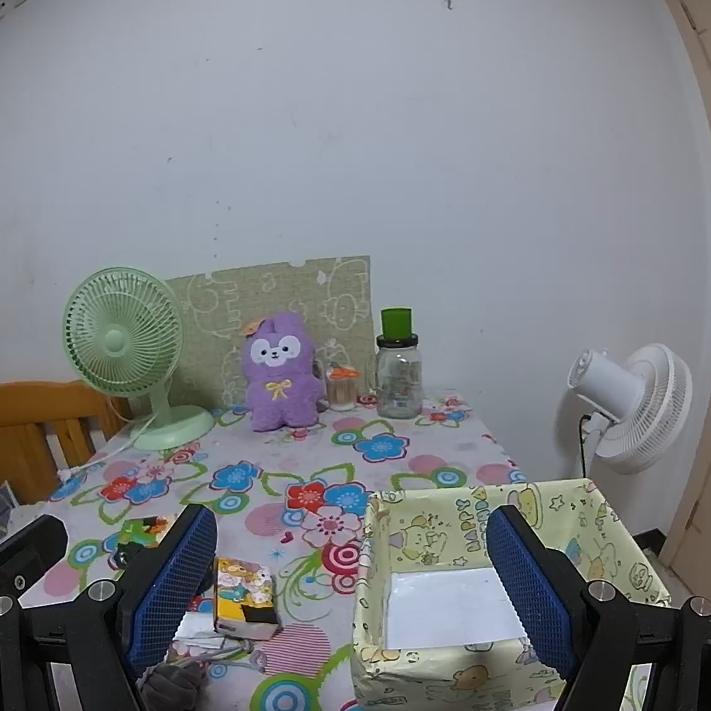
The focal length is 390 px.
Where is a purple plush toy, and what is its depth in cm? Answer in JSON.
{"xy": [281, 377], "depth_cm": 66.8}
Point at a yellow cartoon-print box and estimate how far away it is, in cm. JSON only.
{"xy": [449, 681], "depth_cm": 16.3}
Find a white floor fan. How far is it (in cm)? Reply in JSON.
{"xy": [633, 408], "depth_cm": 63.8}
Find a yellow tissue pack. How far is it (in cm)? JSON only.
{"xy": [246, 595], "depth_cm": 29.2}
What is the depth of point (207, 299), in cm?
73.2
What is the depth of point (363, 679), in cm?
17.4
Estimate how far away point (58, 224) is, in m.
0.632
